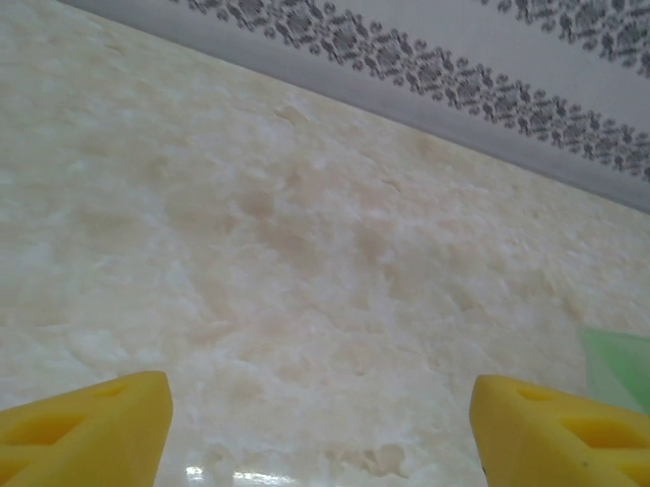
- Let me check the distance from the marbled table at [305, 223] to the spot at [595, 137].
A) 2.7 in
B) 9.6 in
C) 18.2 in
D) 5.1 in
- C) 18.2 in
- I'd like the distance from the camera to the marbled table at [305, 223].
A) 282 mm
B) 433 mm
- B) 433 mm
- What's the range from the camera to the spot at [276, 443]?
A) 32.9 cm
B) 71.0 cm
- A) 32.9 cm
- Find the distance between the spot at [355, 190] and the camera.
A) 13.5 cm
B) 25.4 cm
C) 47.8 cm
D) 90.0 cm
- C) 47.8 cm
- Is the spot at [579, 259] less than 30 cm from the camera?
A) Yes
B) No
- B) No
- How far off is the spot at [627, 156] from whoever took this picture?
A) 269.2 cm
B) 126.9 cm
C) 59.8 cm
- C) 59.8 cm
